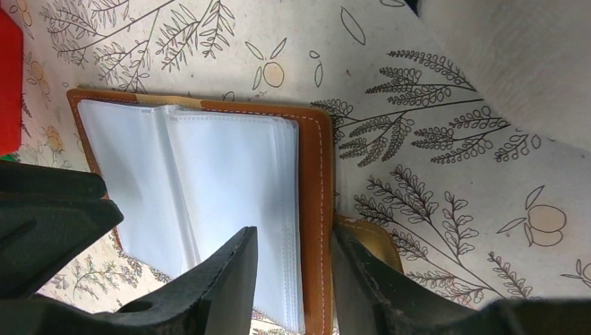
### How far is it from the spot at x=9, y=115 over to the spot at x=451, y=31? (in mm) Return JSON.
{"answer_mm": 283}

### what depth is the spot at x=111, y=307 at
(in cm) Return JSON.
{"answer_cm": 30.2}

